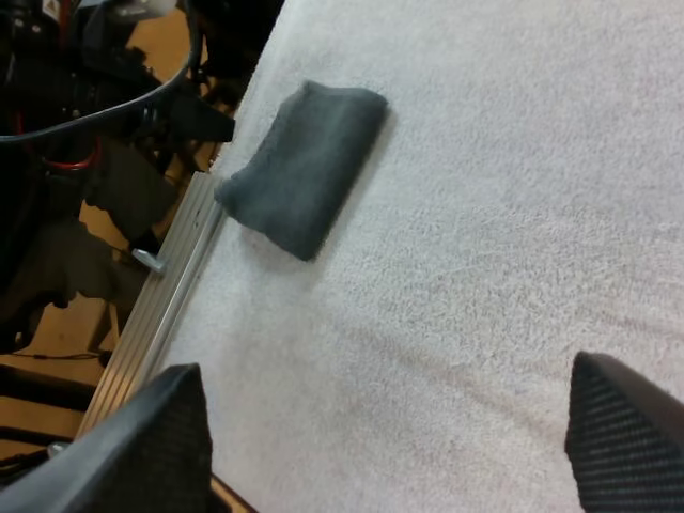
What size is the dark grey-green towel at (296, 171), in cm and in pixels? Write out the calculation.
Physical size ~ 14.5 cm
Opposite edges: (260, 231), (348, 88)
Apparent size = sqrt((348 - 260)**2 + (231 - 88)**2) = 168 px
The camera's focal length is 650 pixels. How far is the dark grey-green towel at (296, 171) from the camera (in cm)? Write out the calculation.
Distance = focal length * physical size / apparent size = 650 * 14.5 / 168 = 56.1 cm
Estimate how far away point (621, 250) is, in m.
0.361
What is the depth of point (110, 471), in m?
0.078
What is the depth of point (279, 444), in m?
0.501
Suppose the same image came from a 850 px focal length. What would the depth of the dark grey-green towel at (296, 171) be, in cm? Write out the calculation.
Distance = focal length * physical size / apparent size = 850 * 14.5 / 168 = 73.4 cm
